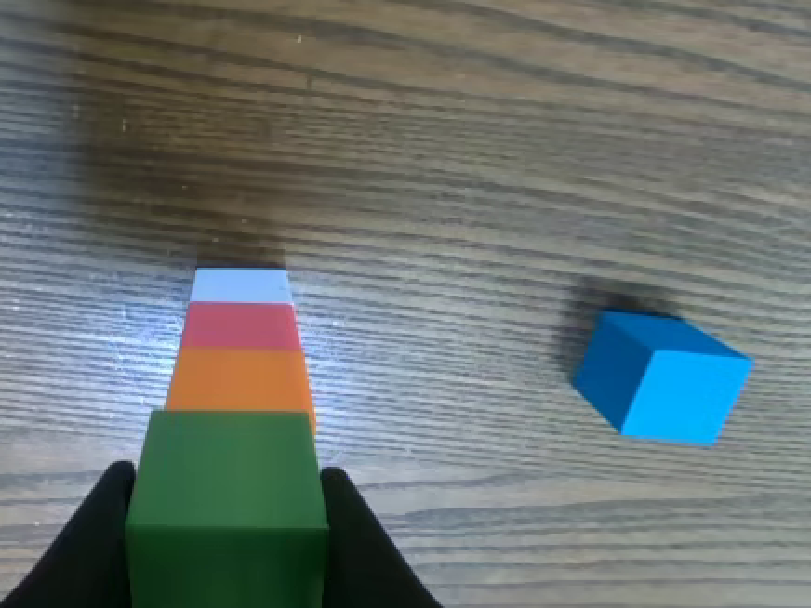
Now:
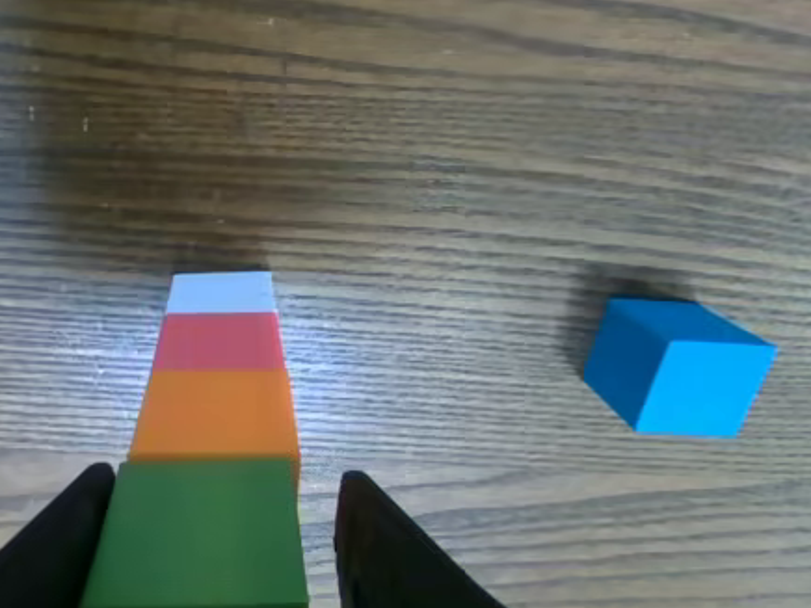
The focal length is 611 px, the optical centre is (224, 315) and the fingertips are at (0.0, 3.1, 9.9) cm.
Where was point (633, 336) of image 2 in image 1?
[622, 346]
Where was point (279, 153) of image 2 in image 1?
[301, 160]
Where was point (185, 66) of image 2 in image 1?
[219, 76]
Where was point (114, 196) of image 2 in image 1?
[146, 192]
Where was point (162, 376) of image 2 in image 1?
[190, 352]
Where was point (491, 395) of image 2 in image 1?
[488, 398]
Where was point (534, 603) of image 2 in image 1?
[521, 605]
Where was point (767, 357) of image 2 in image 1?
[743, 371]
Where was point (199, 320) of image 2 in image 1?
[223, 308]
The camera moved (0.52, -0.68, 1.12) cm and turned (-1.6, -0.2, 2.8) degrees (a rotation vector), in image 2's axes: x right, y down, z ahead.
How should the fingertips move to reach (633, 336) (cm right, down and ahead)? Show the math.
Same point in image 1: (622, 346)
Lens distortion: small
With the camera's turn undone = (622, 346) rotated by (1.6, 0.2, -2.8) degrees = (625, 309)
Parallax in y = 309 - 336 = -27 px
Pixels from centre = 309 - 315 = -6 px
Depth = (focal length * move down - pixels from centre * move ahead) / parallax = (611 * (-0.68) - (-6) * 1.12) / (-27) = (-415.48 - (-6.72)) / (-27) = -408.76 / (-27) = 15.1 cm
Right of the camera = (x - centre x) * depth / focal length = (633 - 224) * 15.1 / 611 = 10.1 cm
Down from the camera = (y - centre y) * depth / focal length = (336 - 315) * 15.1 / 611 = 0.5 cm
Offset = (right, down, depth) - fingertips = (10.1, 0.5, 15.1) - (0.0, 3.1, 9.9) = (10.1, -2.6, 5.2) cm
Between the fingers? no
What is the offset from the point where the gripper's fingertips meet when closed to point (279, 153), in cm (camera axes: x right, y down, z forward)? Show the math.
Same point in image 1: (301, 160)
Lens distortion: small
With the camera's turn undone = (301, 160) rotated by (1.6, 0.2, -2.8) degrees = (296, 138)
Parallax in x = 296 - 279 = 17 px
Pixels from centre = 296 - 224 = 72 px
Depth = (focal length * move right - pixels from centre * move ahead) / parallax = (611 * 0.52 - 72 * 1.12) / 17 = (317.72 - 80.64) / 17 = 237.08 / 17 = 13.9 cm
Right of the camera = (x - centre x) * depth / focal length = (279 - 224) * 13.9 / 611 = 1.3 cm
Down from the camera = (y - centre y) * depth / focal length = (153 - 315) * 13.9 / 611 = -3.7 cm
Offset = (right, down, depth) - fingertips = (1.3, -3.7, 13.9) - (0.0, 3.1, 9.9) = (1.3, -6.8, 4.0) cm
Between the fingers? no
